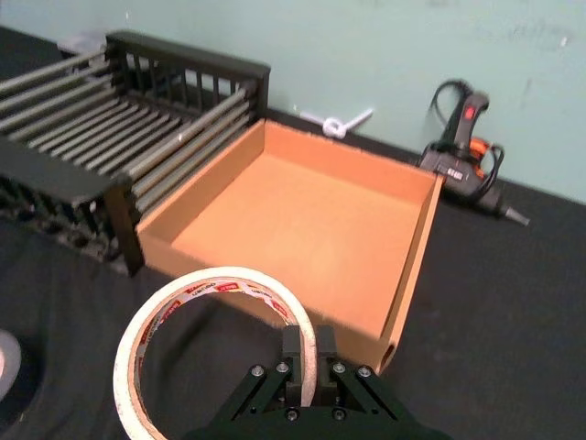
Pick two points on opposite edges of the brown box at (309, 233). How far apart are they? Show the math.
Real size ≈ 20.0 cm
Edges: (185, 183), (416, 277)
Size in the image = √((416 - 185)² + (277 - 183)²) = 249 px
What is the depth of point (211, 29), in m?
0.484
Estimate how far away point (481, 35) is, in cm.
34.9
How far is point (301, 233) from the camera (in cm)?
32.9
